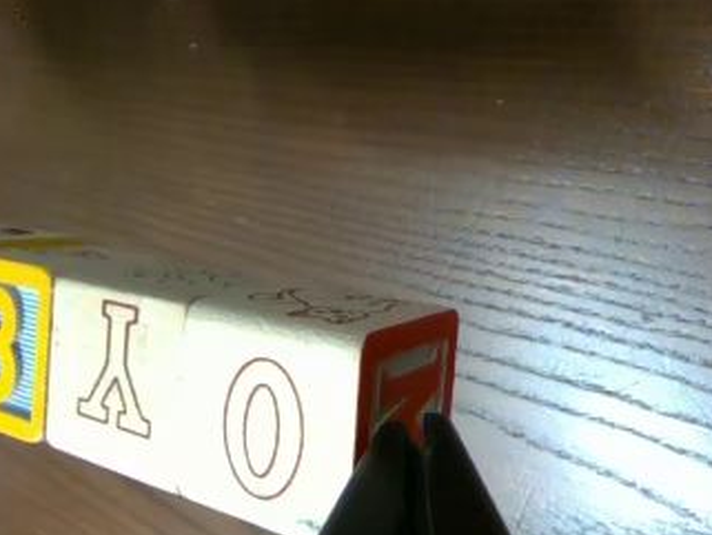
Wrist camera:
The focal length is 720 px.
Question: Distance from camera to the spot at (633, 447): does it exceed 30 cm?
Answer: No

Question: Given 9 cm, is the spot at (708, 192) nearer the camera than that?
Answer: No

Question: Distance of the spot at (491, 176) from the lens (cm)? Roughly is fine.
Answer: 19 cm

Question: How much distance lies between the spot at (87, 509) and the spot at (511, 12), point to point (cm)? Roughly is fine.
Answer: 29 cm

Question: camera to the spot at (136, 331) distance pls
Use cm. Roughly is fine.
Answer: 12 cm

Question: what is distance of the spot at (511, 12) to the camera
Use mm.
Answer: 170 mm

